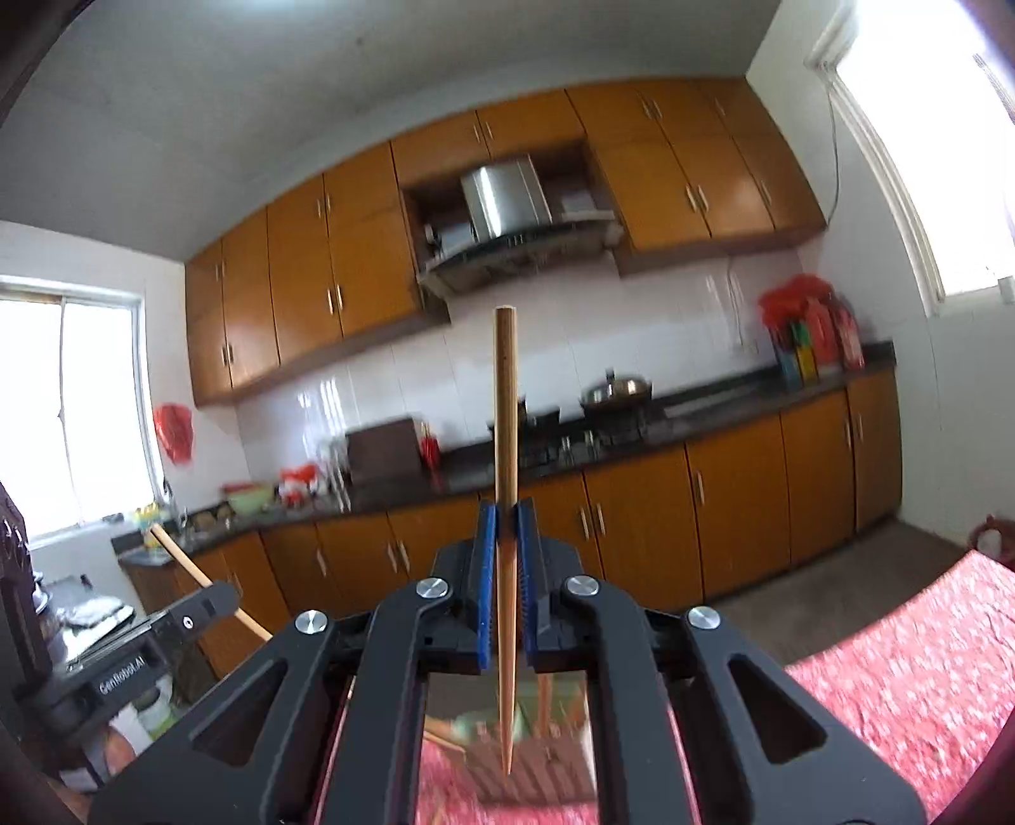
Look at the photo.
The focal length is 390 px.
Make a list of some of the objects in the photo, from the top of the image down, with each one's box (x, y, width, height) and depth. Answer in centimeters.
wooden cabinet: [567, 81, 99, 67], 139.8 cm
wooden cabinet: [477, 89, 108, 70], 145.7 cm
wooden cabinet: [391, 110, 98, 78], 151.3 cm
wooden cabinet: [736, 133, 89, 97], 129.1 cm
wooden cabinet: [672, 136, 101, 103], 134.8 cm
wooden cabinet: [596, 142, 114, 110], 140.4 cm
wooden cabinet: [324, 142, 75, 90], 158.5 cm
range hood: [417, 156, 207, 143], 139.9 cm
wooden cabinet: [267, 176, 75, 188], 165.9 cm
wooden cabinet: [330, 206, 89, 130], 159.4 cm
wooden cabinet: [221, 209, 58, 179], 172.4 cm
wooden cabinet: [780, 392, 74, 172], 115.7 cm
red plastic bag: [154, 404, 39, 61], 157.3 cm
wooden cabinet: [687, 416, 103, 182], 122.3 cm
wooden cabinet: [585, 449, 117, 161], 128.6 cm
wooden cabinet: [519, 473, 84, 105], 132.6 cm
wooden cabinet: [388, 495, 90, 84], 140.3 cm
wooden cabinet: [317, 513, 90, 99], 145.1 cm
wooden cabinet: [261, 524, 90, 94], 151.3 cm

